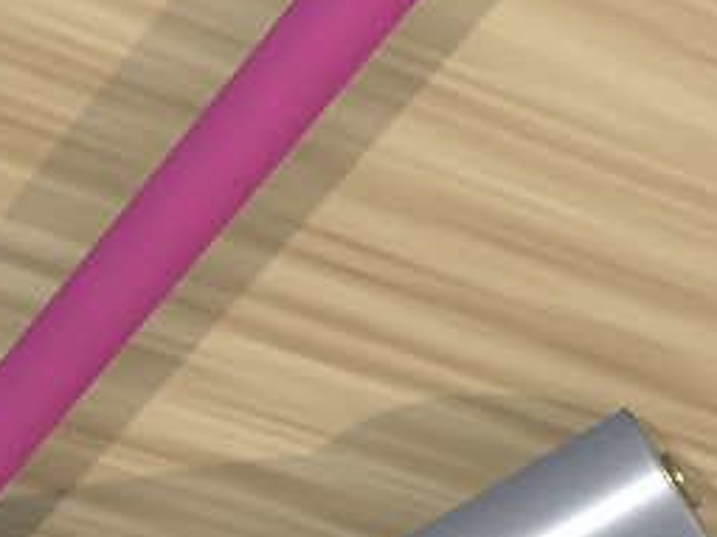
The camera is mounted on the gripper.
depth of the surface at (352, 327)	14 cm.
depth reading for the pen @ (220, 164)	12 cm.
depth to the surface at (695, 411)	15 cm.
